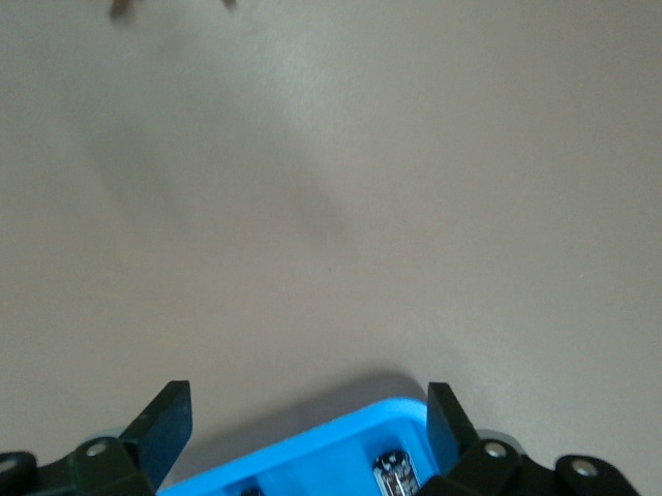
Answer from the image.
<question>Measure the point at (80, 277) to the point at (488, 469), straight line. Use cm. Roughly is fine. Write numbers in words.</question>
<answer>thirty-four centimetres</answer>
<question>What's the depth of the point at (620, 207) in this frame, in cm? Roughly is fine. Write numbers in words.</question>
<answer>thirty-one centimetres</answer>
<question>Say the depth of the capacitor located at (392, 470). Use cm. Roughly is fine. Write numbers in words.</question>
<answer>twenty-nine centimetres</answer>
<question>I need to know: is the point at (80, 277) over 25 centimetres from the camera?</question>
<answer>yes</answer>
<question>Assess if the point at (627, 378) is at a larger distance from the camera than the point at (488, 469).</question>
<answer>yes</answer>
